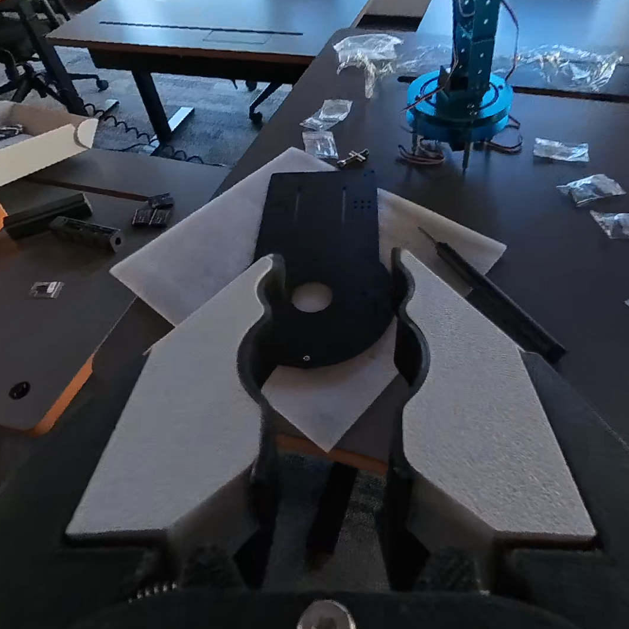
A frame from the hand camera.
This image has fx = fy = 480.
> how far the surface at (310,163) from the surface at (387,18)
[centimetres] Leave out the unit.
332.8
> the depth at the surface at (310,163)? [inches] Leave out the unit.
23.6
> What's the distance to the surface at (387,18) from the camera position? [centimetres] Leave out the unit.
326.9
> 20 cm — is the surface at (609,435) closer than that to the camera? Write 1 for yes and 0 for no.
1
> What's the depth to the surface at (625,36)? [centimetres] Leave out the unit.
155.0
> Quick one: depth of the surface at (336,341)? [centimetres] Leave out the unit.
42.3
